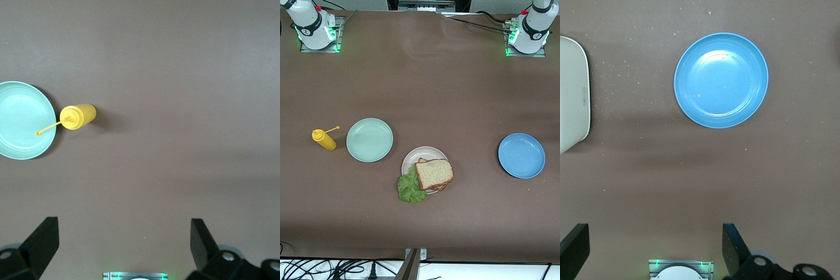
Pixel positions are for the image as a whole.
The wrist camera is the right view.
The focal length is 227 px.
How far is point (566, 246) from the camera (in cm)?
11.9
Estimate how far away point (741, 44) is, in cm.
45.7
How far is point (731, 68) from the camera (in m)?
0.481
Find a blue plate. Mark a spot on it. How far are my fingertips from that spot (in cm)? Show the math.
Where the fingertips would meet: at (656, 228), depth ≈ 16.4 cm
Blue plate: at (721, 79), depth ≈ 49.1 cm
Forward = object depth - fingertip depth = 49.1 - 16.4 = 32.7 cm
Right of the fingertips ≈ 12.1 cm
Down from the fingertips ≈ -19.9 cm
Straight-line distance = sqrt(forward^2 + right^2 + down^2) = sqrt(32.7^2 + 12.1^2 + (-19.9)^2) = 40.1 cm
